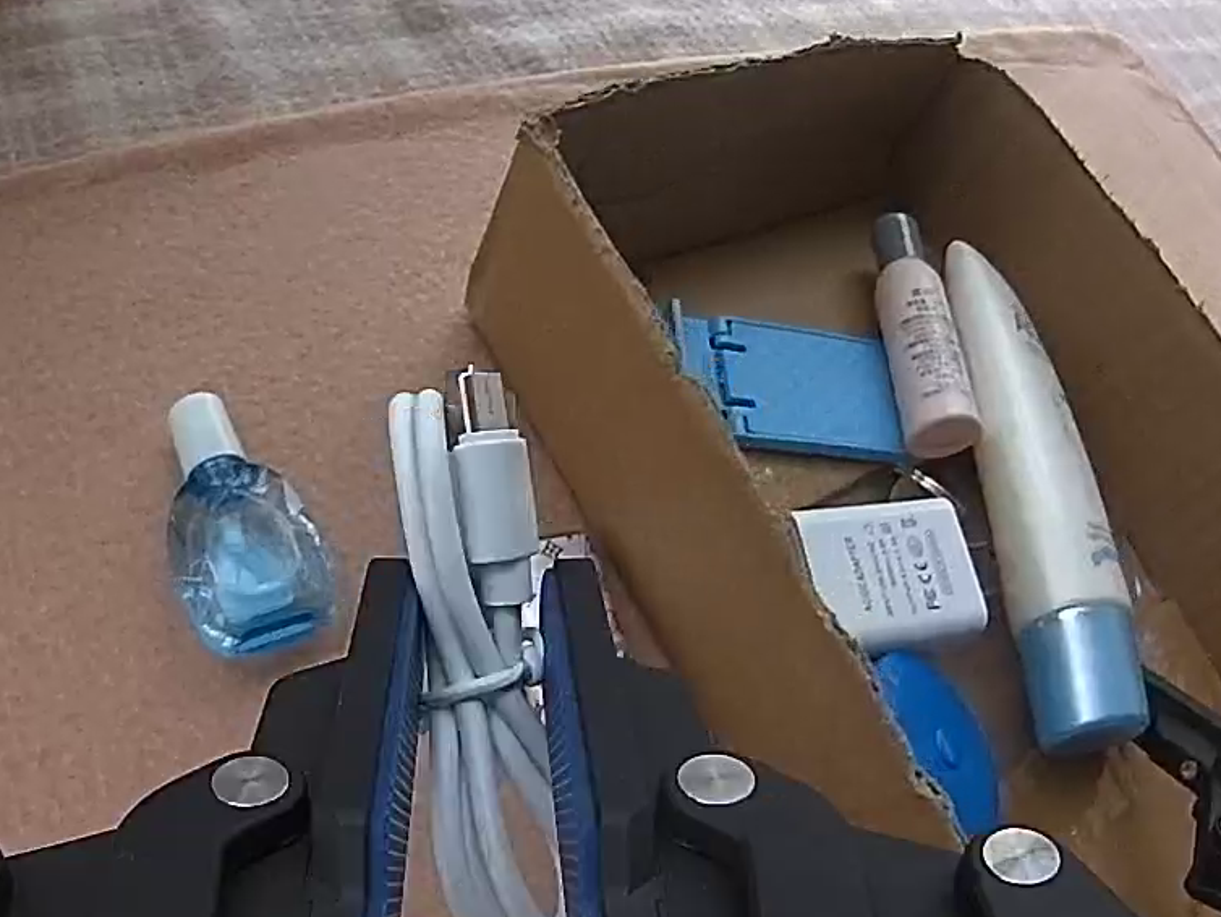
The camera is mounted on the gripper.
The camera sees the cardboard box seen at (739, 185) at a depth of 26 centimeters.
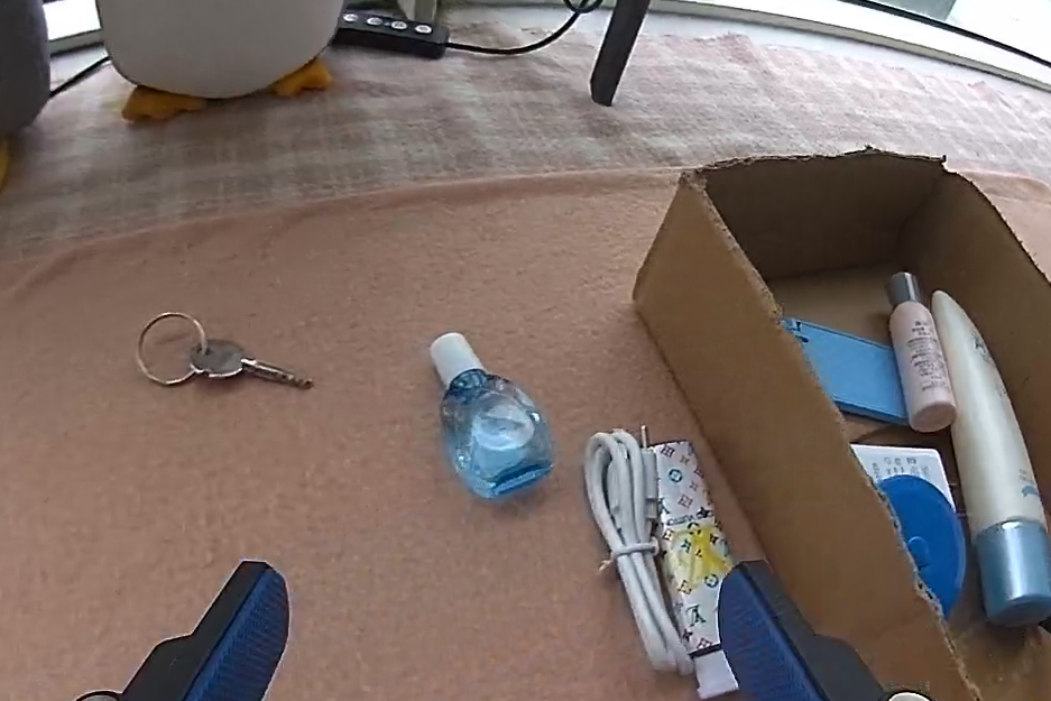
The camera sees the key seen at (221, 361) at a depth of 21 centimeters.
